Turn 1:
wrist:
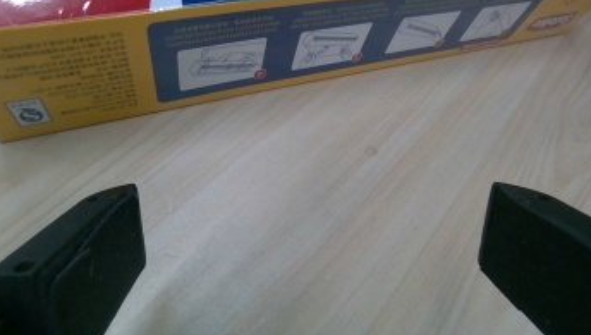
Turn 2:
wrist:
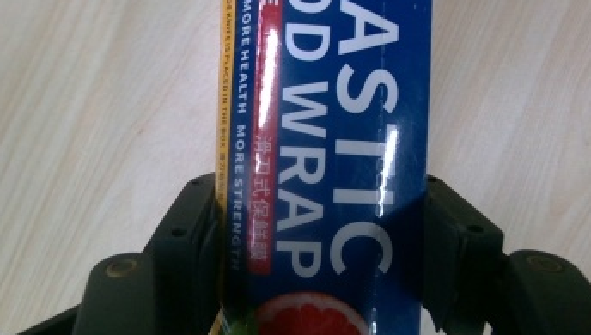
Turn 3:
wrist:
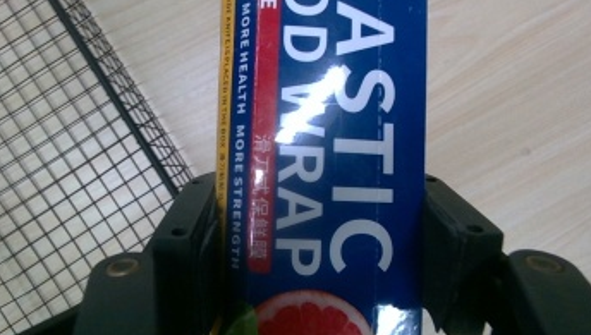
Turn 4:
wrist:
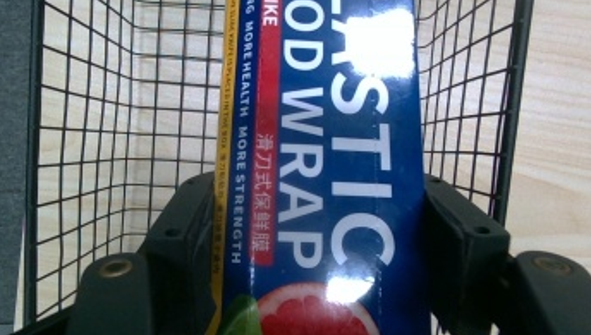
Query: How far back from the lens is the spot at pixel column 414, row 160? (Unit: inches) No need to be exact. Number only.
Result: 3
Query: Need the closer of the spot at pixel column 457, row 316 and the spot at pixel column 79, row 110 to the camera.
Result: spot at pixel column 457, row 316
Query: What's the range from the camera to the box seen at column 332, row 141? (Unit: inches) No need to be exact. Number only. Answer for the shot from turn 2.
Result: 3
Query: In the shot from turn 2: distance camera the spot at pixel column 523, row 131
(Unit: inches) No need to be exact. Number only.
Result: 7
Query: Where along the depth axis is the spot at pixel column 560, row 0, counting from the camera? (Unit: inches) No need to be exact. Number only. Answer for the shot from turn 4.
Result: 8
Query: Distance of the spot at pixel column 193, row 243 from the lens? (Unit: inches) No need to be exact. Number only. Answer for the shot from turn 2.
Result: 3
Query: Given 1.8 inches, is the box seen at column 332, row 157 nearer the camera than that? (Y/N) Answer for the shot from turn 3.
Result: N
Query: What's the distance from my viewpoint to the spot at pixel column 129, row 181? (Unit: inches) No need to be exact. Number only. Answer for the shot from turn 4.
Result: 7
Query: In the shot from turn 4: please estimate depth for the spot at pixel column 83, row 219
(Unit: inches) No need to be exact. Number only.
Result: 7
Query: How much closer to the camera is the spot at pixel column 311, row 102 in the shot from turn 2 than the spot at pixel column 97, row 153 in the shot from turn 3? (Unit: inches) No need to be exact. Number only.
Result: 6
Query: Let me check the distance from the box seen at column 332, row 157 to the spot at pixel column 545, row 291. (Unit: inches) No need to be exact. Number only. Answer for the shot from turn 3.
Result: 2
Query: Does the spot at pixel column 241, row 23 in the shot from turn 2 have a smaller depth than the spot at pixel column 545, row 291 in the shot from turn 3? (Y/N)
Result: N
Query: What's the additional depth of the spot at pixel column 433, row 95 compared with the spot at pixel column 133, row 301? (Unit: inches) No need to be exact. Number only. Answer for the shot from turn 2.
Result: 5
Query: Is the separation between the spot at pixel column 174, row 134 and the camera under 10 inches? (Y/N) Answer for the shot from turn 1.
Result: Y
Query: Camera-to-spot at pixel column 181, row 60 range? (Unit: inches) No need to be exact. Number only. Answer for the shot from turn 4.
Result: 7
